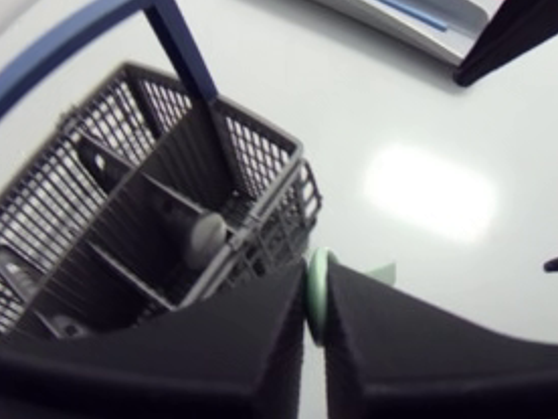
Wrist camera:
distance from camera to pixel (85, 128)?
28.4 cm

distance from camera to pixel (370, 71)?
41.5 cm

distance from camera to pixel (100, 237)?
24.2 cm

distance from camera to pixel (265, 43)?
45.0 cm

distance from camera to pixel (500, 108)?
37.9 cm

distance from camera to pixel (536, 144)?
35.6 cm

